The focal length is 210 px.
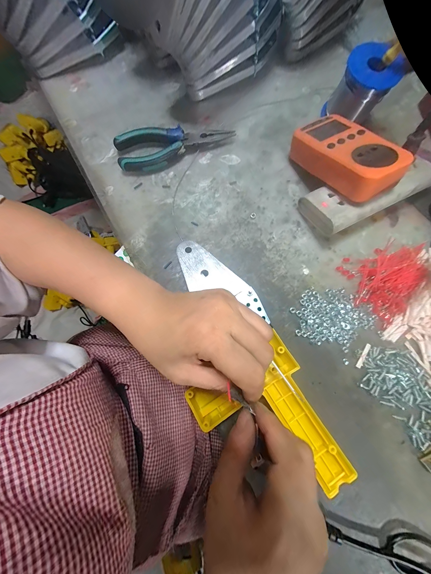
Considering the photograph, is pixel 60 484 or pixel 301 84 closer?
pixel 60 484

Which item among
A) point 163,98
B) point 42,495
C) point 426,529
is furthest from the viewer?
point 163,98

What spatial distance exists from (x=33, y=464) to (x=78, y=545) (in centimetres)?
6.6

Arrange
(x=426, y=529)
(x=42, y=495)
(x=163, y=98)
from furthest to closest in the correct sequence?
(x=163, y=98) > (x=426, y=529) > (x=42, y=495)

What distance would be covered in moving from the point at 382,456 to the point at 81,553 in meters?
0.291

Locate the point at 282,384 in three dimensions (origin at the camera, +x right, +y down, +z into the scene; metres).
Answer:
(0.070, 0.102, 0.215)

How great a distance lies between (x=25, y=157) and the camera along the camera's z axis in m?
0.999

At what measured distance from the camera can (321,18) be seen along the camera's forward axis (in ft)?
0.938

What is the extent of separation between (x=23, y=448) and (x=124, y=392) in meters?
0.149

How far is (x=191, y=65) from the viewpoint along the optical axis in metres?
0.265

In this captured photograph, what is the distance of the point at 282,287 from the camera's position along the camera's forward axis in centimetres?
25.7

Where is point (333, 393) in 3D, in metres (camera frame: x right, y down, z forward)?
(0.134, 0.121, 0.234)

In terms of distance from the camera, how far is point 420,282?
245mm

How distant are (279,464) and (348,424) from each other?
0.542ft

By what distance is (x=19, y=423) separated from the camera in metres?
0.151

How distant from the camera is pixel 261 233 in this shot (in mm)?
269

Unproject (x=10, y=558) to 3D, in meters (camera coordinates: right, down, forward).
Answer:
(-0.120, 0.160, 0.121)

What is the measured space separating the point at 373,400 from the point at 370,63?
398 millimetres

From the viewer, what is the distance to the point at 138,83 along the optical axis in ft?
1.024

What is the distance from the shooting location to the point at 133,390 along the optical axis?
293 mm

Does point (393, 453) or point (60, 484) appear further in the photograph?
point (393, 453)

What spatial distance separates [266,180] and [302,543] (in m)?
0.338

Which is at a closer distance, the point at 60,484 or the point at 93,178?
the point at 60,484
